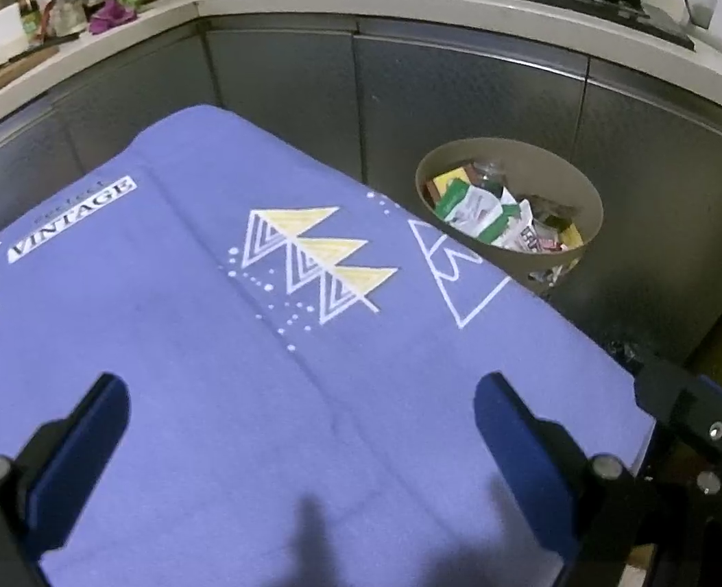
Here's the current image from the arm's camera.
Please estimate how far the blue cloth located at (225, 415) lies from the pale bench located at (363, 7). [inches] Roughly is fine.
24 inches
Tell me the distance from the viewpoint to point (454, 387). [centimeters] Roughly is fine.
25 centimeters
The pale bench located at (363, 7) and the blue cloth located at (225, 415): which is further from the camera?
The pale bench
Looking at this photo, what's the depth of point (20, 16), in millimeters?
658 millimeters
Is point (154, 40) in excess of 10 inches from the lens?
Yes
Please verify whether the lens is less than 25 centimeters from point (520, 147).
No
